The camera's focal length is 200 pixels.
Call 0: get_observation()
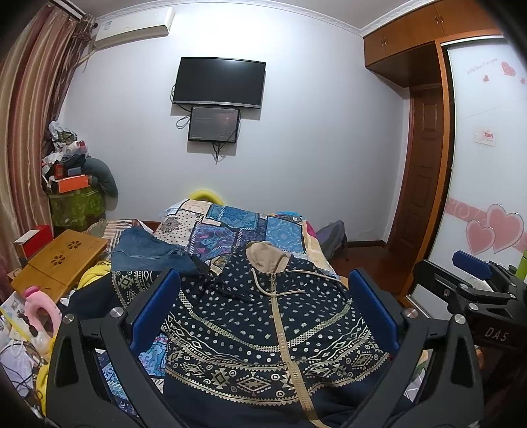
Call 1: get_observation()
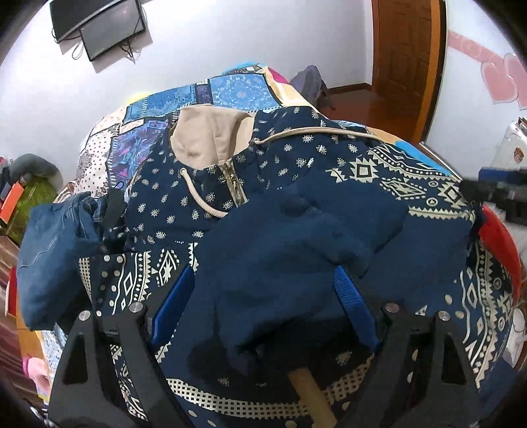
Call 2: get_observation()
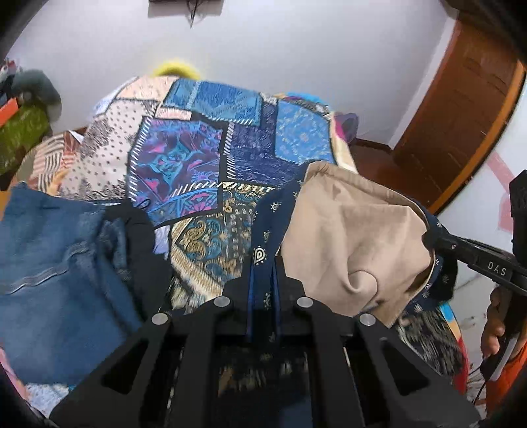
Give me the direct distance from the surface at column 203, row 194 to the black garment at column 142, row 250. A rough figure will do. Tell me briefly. Just about 0.1 meters.
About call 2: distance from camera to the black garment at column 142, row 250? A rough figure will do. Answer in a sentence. It's about 0.2 meters away.
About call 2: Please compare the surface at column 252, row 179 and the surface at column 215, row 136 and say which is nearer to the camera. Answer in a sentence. The surface at column 252, row 179 is nearer.
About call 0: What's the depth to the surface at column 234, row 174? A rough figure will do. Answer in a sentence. I'd say 1.7 meters.
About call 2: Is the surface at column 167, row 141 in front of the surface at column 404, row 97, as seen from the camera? Yes.
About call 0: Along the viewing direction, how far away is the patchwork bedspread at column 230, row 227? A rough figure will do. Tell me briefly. Roughly 0.9 meters from the viewpoint.
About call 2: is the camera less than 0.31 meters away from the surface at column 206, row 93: No.
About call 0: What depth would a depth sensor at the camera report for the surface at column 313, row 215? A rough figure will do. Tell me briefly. Estimated at 2.0 meters.
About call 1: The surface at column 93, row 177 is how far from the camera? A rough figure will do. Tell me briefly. 0.4 meters, roughly.
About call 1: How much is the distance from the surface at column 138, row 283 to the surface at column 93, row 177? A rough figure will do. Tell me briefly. Estimated: 0.4 meters.
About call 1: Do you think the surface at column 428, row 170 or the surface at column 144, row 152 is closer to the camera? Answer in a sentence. The surface at column 428, row 170 is closer.
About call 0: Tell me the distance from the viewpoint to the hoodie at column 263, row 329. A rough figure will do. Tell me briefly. Approximately 0.4 meters.
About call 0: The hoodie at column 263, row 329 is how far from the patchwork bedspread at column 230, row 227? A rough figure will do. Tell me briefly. Estimated: 0.6 meters.
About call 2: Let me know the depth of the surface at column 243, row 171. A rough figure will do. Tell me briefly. Close to 0.3 meters.
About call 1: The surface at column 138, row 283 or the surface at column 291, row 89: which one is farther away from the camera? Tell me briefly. the surface at column 291, row 89
